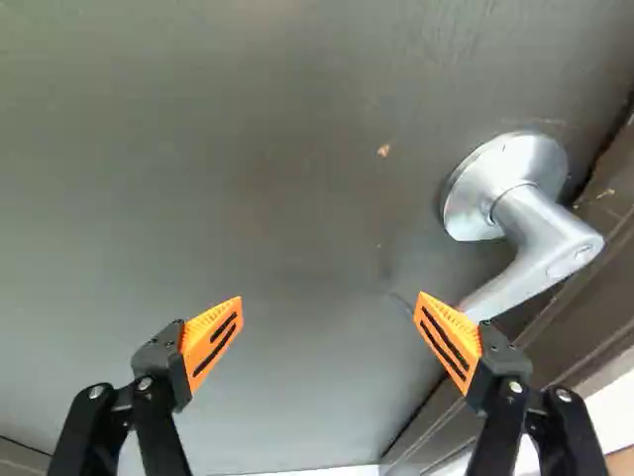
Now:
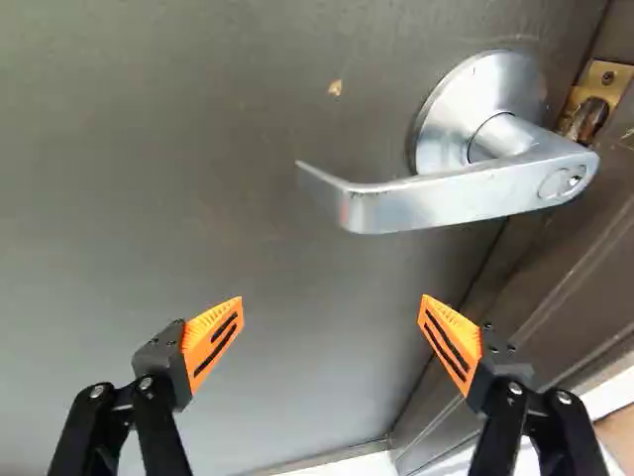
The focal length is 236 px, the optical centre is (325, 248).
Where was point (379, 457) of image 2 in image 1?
[369, 468]
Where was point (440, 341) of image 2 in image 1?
[438, 340]
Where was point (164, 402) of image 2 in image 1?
on the gripper
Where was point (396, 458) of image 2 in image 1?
[385, 471]
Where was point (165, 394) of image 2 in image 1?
on the gripper
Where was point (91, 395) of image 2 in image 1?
on the gripper
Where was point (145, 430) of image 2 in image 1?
on the gripper
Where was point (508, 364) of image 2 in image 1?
on the gripper
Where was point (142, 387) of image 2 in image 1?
on the gripper
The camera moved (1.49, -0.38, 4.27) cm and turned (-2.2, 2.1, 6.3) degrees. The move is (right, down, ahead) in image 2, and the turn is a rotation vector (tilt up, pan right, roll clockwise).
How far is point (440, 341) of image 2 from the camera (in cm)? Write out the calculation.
In image 1: (438, 340)
Lens distortion: small
Without the rotation = (438, 340) rotated by (2.2, -2.1, -6.3) degrees = (435, 316)
Shift in y = 316 − 341 = -25 px
Pixels from centre = 316 − 248 = 68 px
Depth = (focal length × move down − pixels from centre × move ahead) / shift = (236 × (-0.38) − 68 × 4.27) / (-25) = (-89.68 − 290.36) / (-25) = -380.04 / (-25) = 15.2 cm
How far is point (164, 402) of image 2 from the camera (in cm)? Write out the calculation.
In image 1: it moves with the camera, so can't triangulate
Depth ≈ 9.6 cm
